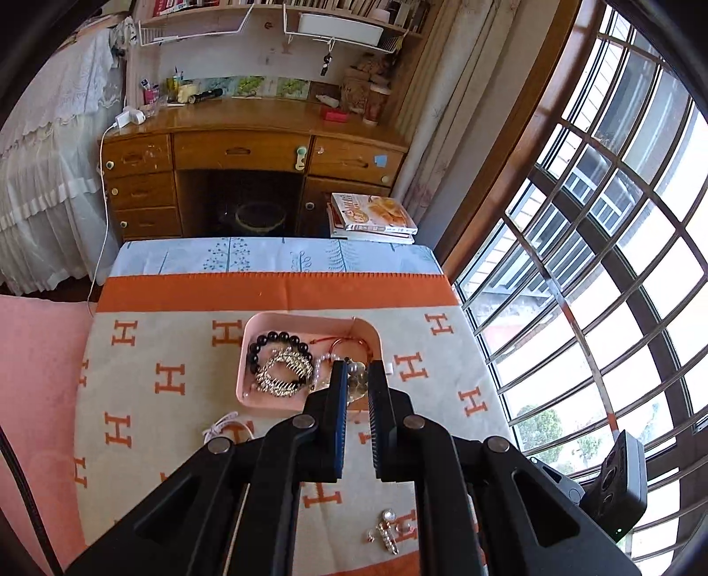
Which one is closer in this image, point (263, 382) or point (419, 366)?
point (263, 382)

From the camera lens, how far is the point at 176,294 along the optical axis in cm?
36.9

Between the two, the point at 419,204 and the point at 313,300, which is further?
the point at 419,204

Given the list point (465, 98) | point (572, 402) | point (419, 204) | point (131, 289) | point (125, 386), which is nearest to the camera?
point (125, 386)

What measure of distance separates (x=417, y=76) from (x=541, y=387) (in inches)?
45.07

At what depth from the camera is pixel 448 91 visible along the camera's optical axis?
0.66m

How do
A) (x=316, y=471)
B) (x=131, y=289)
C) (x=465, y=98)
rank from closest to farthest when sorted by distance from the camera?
1. (x=316, y=471)
2. (x=131, y=289)
3. (x=465, y=98)

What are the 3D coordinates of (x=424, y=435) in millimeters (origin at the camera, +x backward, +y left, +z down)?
(-71, -21, 39)

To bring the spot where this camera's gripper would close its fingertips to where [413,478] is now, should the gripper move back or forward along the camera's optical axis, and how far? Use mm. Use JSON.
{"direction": "back", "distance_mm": 64}

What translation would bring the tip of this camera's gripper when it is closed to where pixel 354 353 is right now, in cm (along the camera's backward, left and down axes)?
(-25.6, -0.3, 4.1)

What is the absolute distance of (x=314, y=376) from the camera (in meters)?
0.34

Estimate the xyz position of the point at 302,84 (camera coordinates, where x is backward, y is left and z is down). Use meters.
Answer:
(-0.998, 0.242, -1.049)

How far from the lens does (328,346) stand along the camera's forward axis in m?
0.39

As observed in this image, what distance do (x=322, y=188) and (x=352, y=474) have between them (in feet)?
3.02

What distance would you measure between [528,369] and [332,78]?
145.1cm

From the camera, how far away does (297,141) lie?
0.78 meters

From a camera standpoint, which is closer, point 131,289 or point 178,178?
point 131,289

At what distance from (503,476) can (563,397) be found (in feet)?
2.45

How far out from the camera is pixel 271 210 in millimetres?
1186

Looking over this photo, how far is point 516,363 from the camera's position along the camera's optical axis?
74.0cm

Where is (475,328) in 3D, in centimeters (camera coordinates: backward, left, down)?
(-93.5, -45.5, 10.3)

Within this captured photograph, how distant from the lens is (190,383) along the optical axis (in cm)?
30.0

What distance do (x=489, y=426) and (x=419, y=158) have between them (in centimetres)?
89.1

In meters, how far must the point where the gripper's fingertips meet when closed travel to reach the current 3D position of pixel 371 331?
0.24

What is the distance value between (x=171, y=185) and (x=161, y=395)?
0.86 metres

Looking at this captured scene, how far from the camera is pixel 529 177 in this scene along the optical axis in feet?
2.16

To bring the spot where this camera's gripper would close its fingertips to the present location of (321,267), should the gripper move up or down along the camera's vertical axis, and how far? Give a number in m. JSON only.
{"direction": "up", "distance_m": 0.093}
